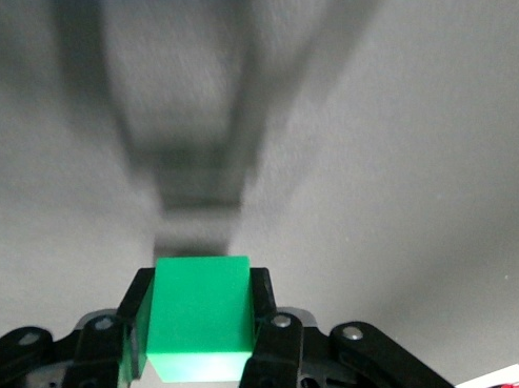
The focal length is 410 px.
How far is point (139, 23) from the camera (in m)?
0.113
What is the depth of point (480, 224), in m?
0.195
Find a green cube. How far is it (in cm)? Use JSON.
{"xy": [199, 318], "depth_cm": 13.1}
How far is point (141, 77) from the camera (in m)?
0.126
